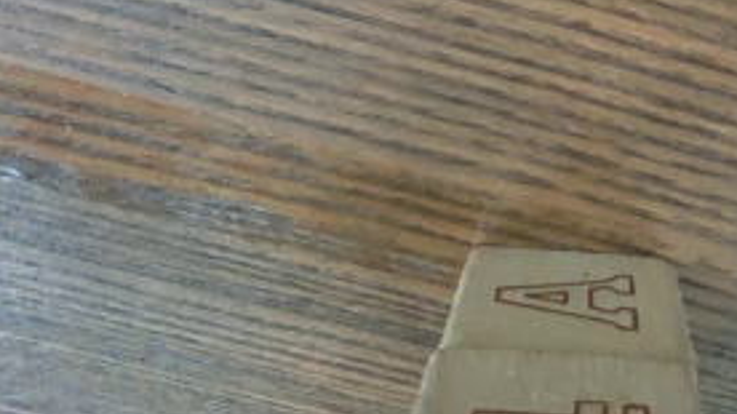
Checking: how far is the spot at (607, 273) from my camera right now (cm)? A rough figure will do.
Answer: The range from the camera to the spot at (607, 273) is 11 cm.
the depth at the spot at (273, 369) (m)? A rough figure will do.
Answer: Along the camera's viewing axis, the spot at (273, 369) is 0.14 m out.
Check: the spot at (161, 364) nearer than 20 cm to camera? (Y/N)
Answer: Y.
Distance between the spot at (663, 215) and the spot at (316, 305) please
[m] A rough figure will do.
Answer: Between the spot at (663, 215) and the spot at (316, 305), the distance is 0.05 m.
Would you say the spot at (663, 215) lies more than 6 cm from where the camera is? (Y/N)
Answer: Y.
